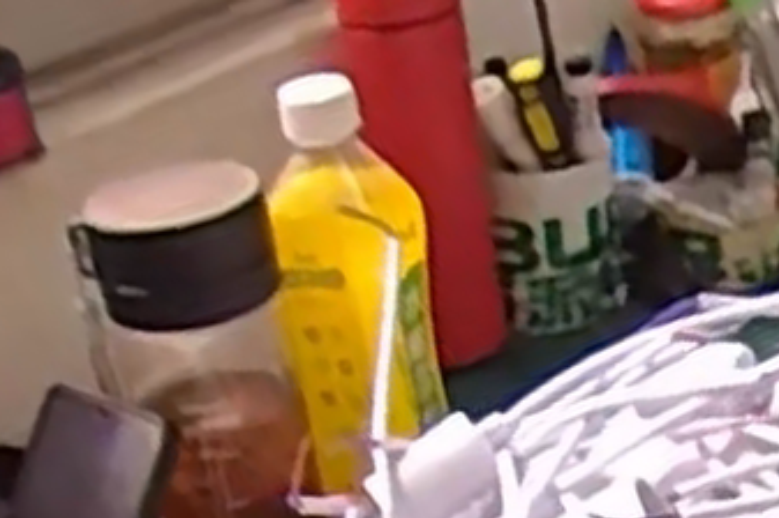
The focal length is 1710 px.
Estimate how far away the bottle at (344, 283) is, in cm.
73.3
